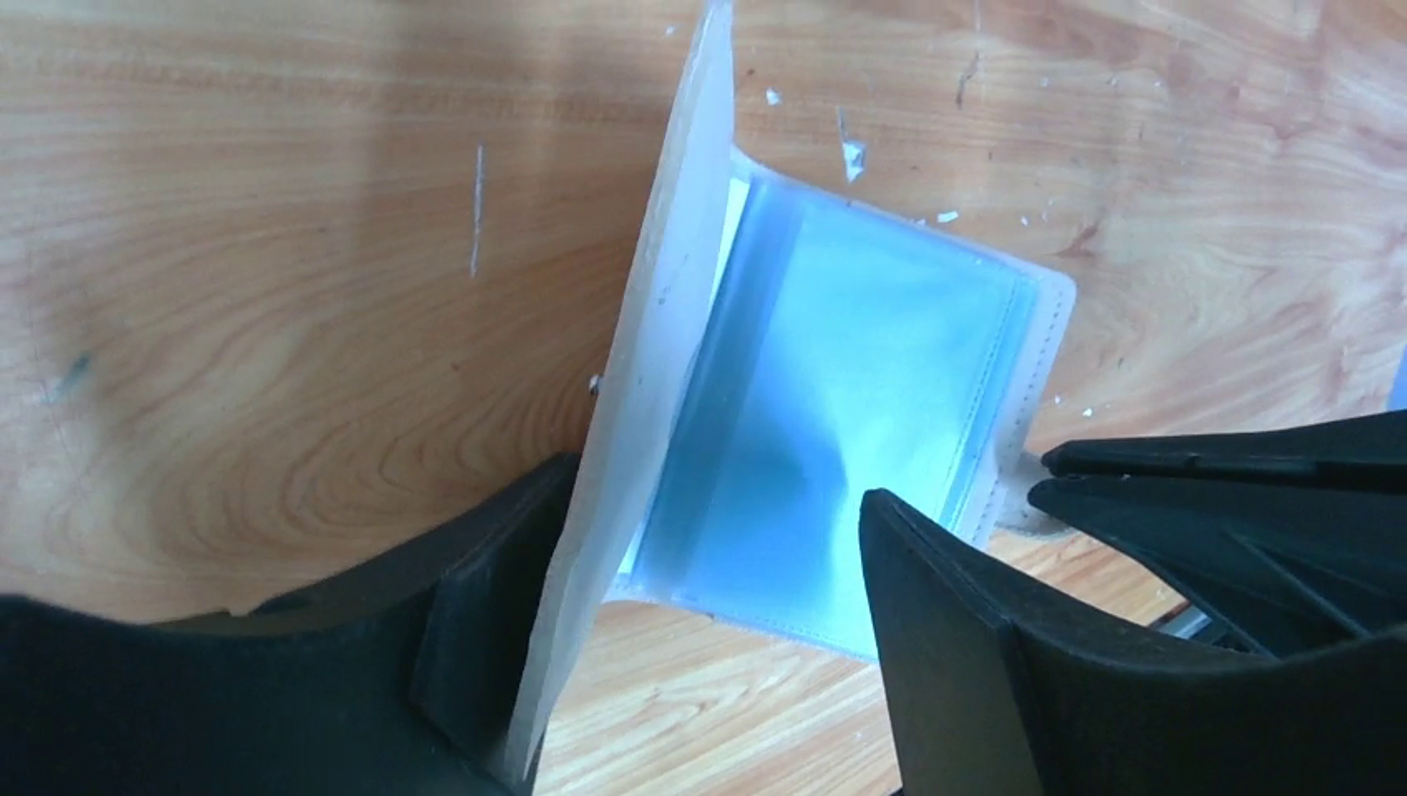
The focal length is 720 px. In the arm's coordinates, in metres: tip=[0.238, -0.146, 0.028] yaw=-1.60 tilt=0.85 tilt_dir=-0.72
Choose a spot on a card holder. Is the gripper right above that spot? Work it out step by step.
Card holder: at (830, 365)
Going straight down, the gripper lands at: (695, 484)
Offset right in the picture ~ 0.027 m
Offset up in the picture ~ 0.025 m
Picture right, in the arm's axes = (cos(yaw), sin(yaw)) = (cos(-1.60), sin(-1.60)) = (-0.029, -1.000)
Picture up, in the arm's axes = (-sin(yaw), cos(yaw)) = (1.000, -0.029)
Move = offset right * picture right + offset up * picture up = 0.027 * (-0.029, -1.000) + 0.025 * (1.000, -0.029) = (0.024, -0.028) m
New position = tip + move = (0.238, -0.146) + (0.024, -0.028) = (0.262, -0.174) m
Distance to move = sqrt(0.024**2 + (-0.028)**2) = 0.037 m
Lined up (within 0.02 m)? 0.037 >= 0.02, so no
